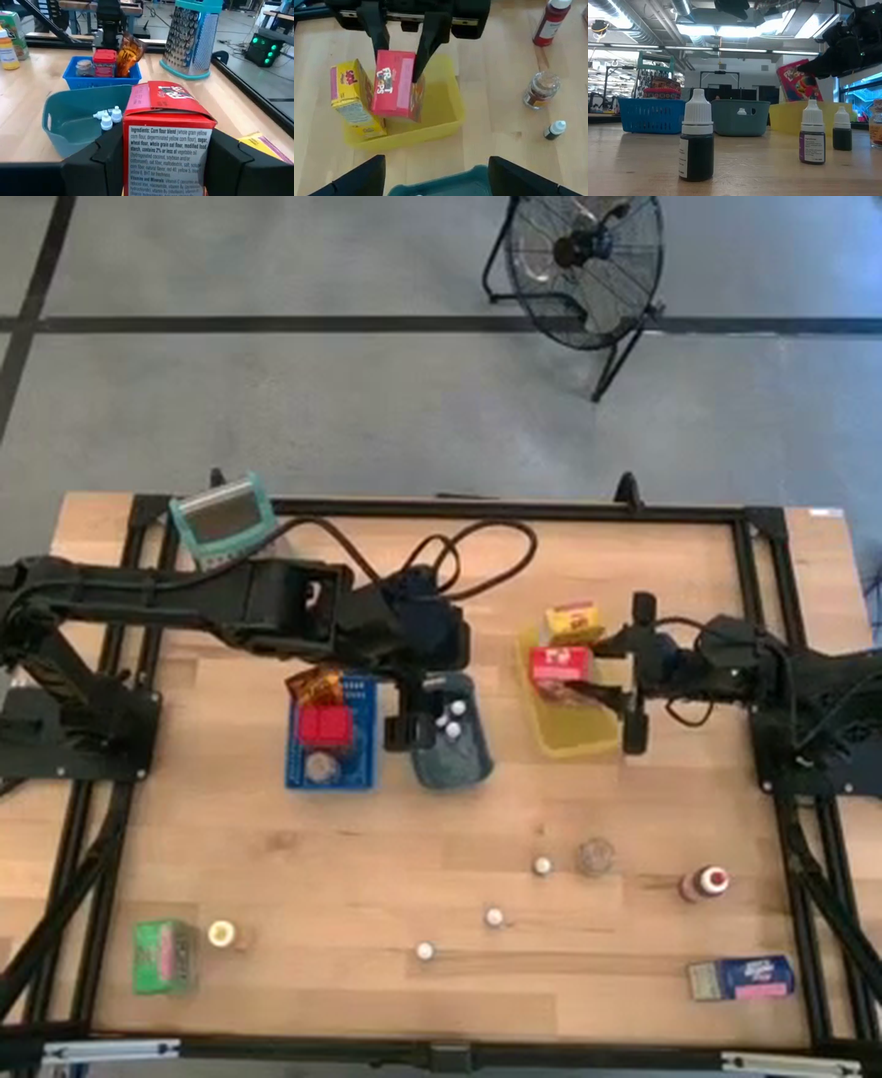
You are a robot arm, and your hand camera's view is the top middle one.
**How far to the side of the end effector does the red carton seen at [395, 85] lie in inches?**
Left: 1.2 in.

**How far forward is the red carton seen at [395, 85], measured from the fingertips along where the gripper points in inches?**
5.7 in.

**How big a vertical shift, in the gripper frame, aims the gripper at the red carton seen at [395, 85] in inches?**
Up: 0.5 in.

